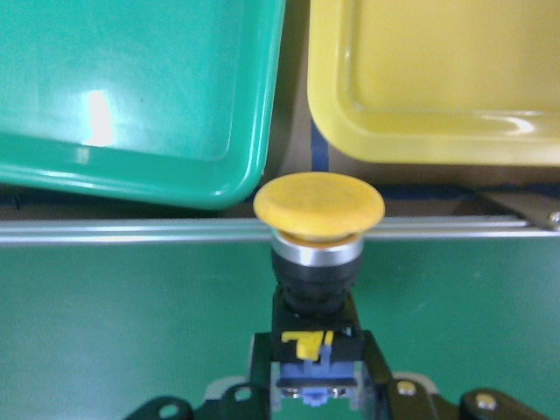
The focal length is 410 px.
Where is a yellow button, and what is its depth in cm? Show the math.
Pixel: (313, 206)
Opposite edges: (254, 207), (383, 207)
Size in the image = 383 - 254 = 129 px
True size ≈ 4.1 cm
Depth = focal length * true size / size in the image = 410 * 4.1 / 129 = 13.0 cm
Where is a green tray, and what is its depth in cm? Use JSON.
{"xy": [133, 100], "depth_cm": 22.3}
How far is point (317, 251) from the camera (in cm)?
12.1
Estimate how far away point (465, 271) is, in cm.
18.2
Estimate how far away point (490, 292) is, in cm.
18.5
